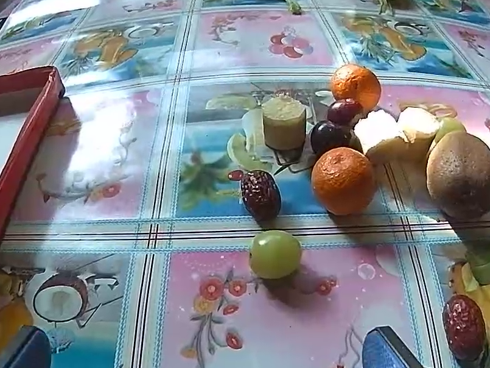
> Suppose a bug flipped the camera feed horizontally. Would the green grape located at x=275, y=254 then show up to the left or right of the brown kiwi?
[1] left [2] right
[2] right
> Suppose the brown kiwi got nudged directly toward the green grape located at x=275, y=254. Would it move to the left or right in the image?
[1] right [2] left
[2] left
> Sweeping your eyes across from the left edge, would the red-rimmed tray located at x=16, y=168 be seen before or after the midpoint?
[1] before [2] after
[1] before
